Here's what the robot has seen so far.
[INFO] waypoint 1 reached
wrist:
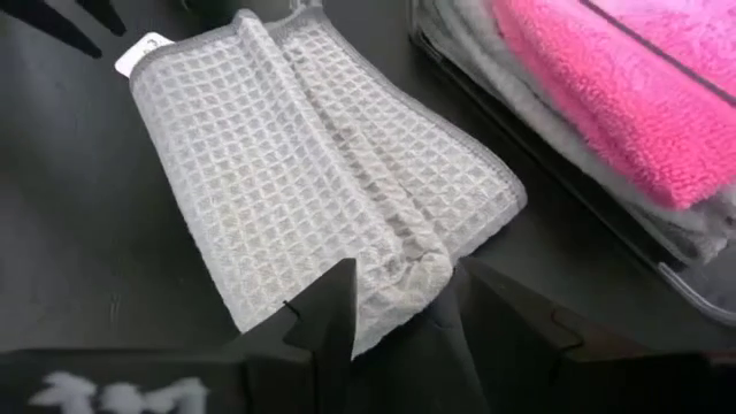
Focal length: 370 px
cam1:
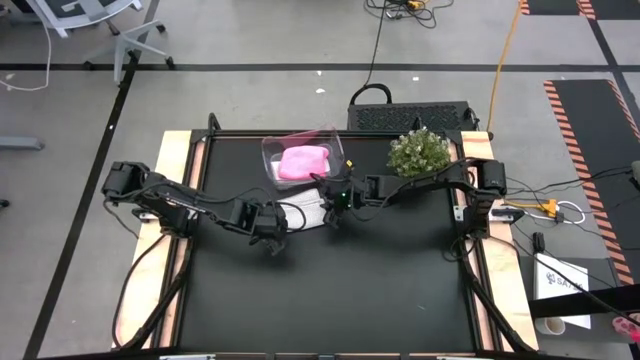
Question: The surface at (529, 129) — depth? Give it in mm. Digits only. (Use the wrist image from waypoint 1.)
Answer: 185

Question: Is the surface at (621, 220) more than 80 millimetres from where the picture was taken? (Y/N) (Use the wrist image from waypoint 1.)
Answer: Y.

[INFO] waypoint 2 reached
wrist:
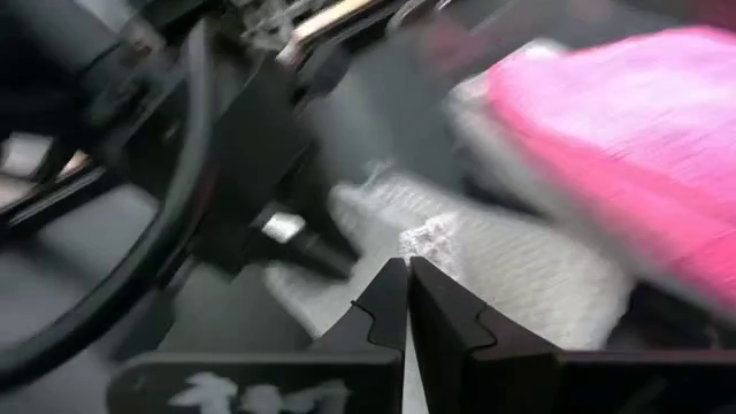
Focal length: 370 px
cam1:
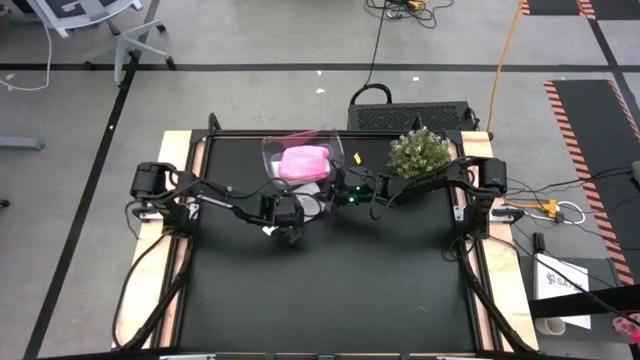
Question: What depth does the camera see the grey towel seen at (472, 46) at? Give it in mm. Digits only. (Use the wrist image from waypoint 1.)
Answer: 183

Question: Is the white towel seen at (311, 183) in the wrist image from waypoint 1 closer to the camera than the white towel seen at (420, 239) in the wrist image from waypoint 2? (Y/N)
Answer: Y.

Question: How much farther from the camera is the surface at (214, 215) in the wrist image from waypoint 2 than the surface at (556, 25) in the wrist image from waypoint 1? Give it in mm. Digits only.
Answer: 30

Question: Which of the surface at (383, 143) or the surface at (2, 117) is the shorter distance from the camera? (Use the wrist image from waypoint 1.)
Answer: surface at (383, 143)

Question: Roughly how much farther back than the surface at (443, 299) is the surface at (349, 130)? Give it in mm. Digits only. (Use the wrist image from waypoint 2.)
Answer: 268

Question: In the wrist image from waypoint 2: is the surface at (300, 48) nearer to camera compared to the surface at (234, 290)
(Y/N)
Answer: N.

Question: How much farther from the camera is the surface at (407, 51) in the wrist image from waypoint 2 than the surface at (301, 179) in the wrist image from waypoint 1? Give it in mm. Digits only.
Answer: 235

